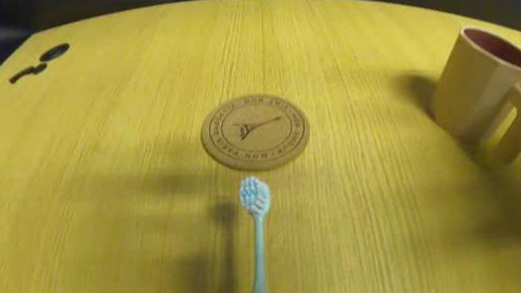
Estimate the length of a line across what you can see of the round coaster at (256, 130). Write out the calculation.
Physical size: about 8.8 cm
Edges: (201, 132), (308, 132)
Size in pixels = 308 - 201 = 107 px
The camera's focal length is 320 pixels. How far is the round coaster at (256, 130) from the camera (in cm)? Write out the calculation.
Depth = focal length * physical size / size in pixels = 320 * 8.8 / 107 = 26.3 cm
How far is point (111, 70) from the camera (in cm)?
32.5
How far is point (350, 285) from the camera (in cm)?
17.8
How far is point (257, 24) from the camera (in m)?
0.38
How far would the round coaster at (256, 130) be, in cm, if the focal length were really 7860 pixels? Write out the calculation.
Depth = focal length * physical size / size in pixels = 7860 * 8.8 / 107 = 646.4 cm
